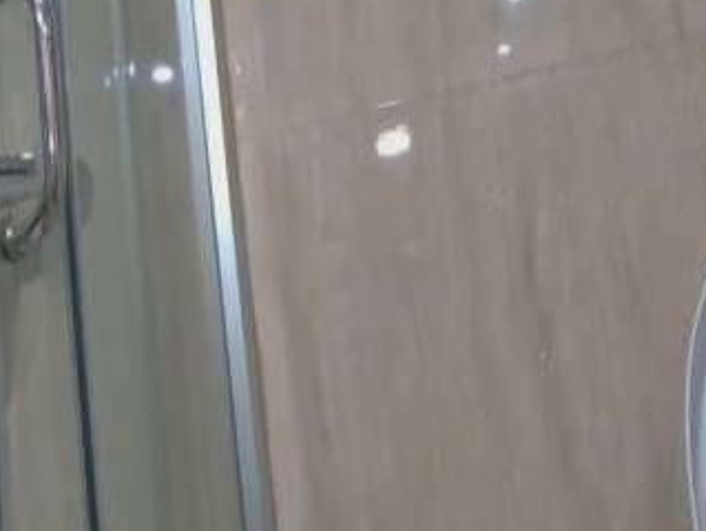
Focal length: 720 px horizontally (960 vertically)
> The spot at pixel (x=412, y=259) is how far from the camera in inches? Answer in a sentence.
Seen from the camera, the spot at pixel (x=412, y=259) lies at a depth of 36.1 in.
> How far back from the lens is the spot at pixel (x=536, y=527) in inches? Answer in a sentence.
From the lens, the spot at pixel (x=536, y=527) is about 32.9 in away.
> What's the length of the vector from the spot at pixel (x=538, y=509) to the spot at pixel (x=412, y=259) in inches? Answer in a sentence.
The spot at pixel (x=412, y=259) lies at a distance from the spot at pixel (x=538, y=509) of about 11.0 in.
> Is the spot at pixel (x=470, y=529) out past 70 in from the camera?
no
> Is it the case that the spot at pixel (x=538, y=509) is closer to the camera than the spot at pixel (x=47, y=412)?
no
> What's the range from the camera to the spot at pixel (x=215, y=403) in inches? Answer in a sentence.
The camera sees the spot at pixel (x=215, y=403) at a depth of 33.7 in.
> what is distance of the spot at pixel (x=536, y=321) to the camera
In inches, please. Answer in a sentence.
The spot at pixel (x=536, y=321) has a depth from the camera of 34.8 in.
